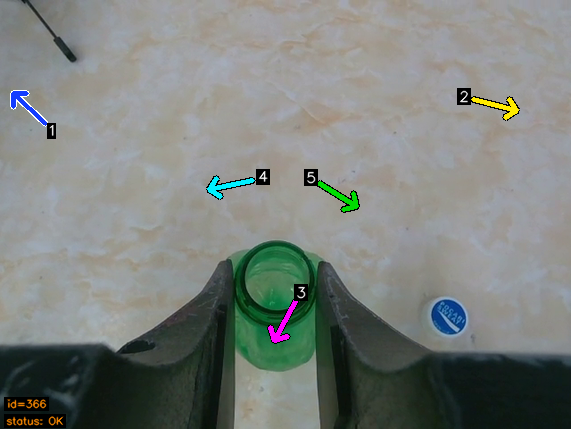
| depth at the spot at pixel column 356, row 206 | 32 centimetres |
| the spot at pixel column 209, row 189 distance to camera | 33 centimetres |
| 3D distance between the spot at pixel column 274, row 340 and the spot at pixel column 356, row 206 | 19 centimetres |
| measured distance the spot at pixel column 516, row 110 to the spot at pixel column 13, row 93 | 48 centimetres |
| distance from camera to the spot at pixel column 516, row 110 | 35 centimetres |
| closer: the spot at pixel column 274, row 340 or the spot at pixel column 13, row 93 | The spot at pixel column 274, row 340 |
